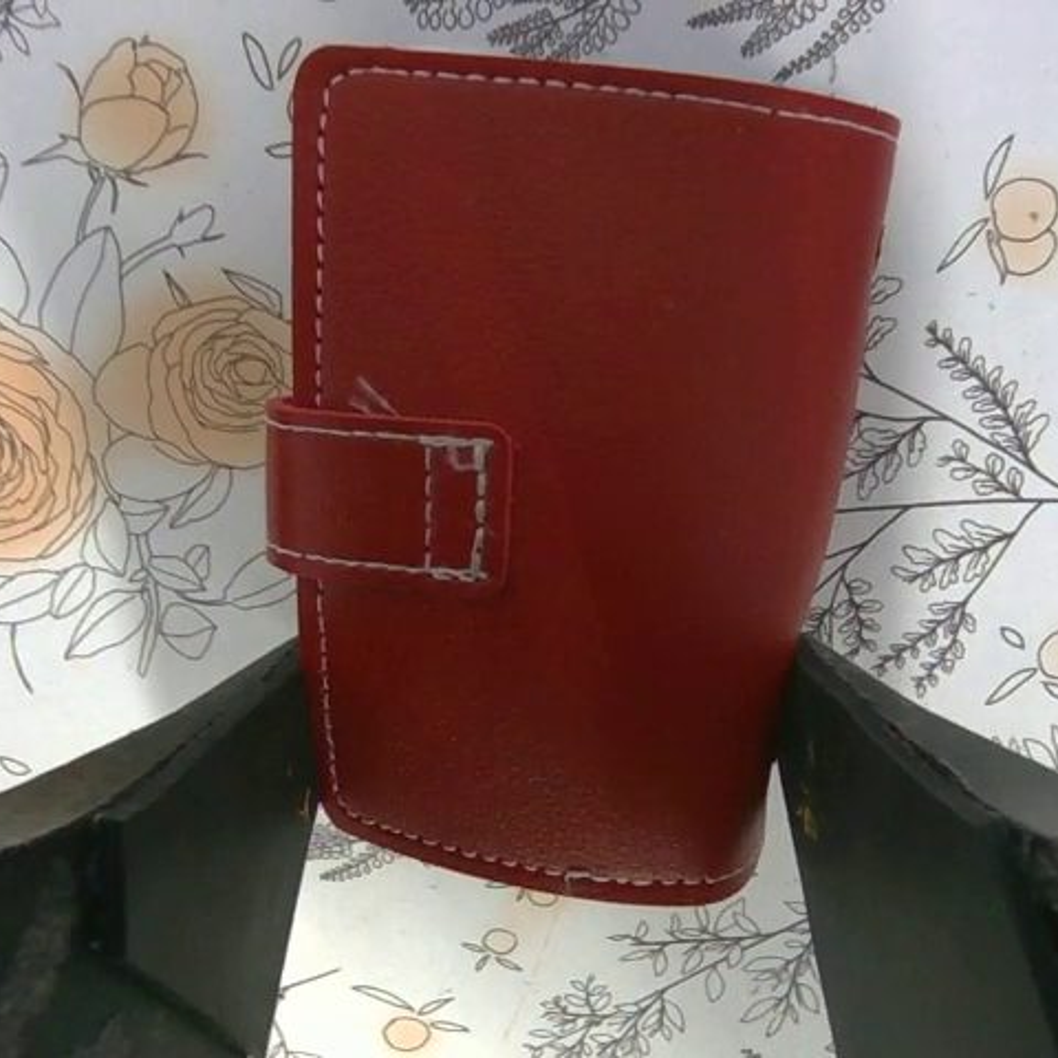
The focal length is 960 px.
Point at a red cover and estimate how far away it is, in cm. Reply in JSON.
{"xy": [589, 232], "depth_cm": 10.5}
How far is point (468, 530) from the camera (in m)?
0.116
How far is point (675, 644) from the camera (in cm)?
11.9
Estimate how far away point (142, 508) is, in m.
0.150
